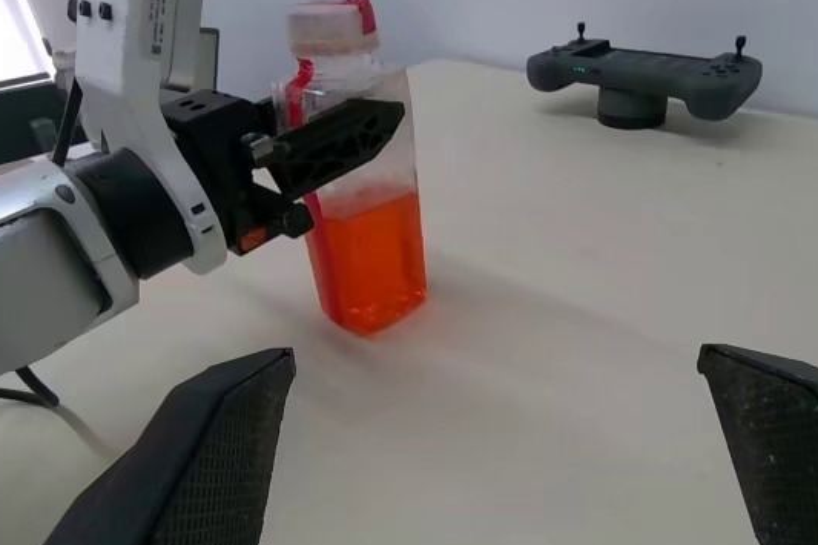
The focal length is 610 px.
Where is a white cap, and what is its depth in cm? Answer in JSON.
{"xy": [324, 26], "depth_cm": 24.1}
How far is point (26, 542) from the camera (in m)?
0.229
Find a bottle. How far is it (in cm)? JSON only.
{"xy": [364, 240], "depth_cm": 29.6}
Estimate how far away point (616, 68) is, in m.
0.539
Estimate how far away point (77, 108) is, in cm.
22.7
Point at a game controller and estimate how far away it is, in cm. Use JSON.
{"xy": [634, 80], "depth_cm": 52.6}
